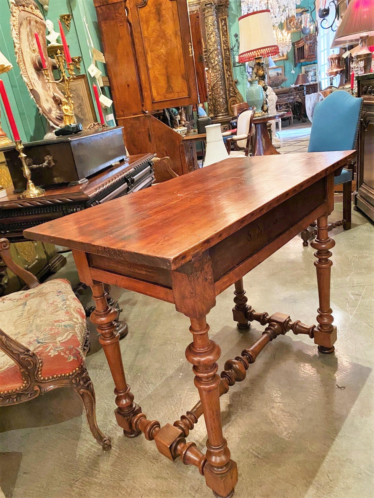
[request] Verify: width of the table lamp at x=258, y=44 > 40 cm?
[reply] no
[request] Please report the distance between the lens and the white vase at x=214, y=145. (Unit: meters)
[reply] 2.879 m
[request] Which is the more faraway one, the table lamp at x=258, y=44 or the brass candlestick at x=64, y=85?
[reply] the table lamp
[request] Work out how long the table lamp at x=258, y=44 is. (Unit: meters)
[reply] 0.824 m
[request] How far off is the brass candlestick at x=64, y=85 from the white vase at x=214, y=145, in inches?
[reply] 37.6 in
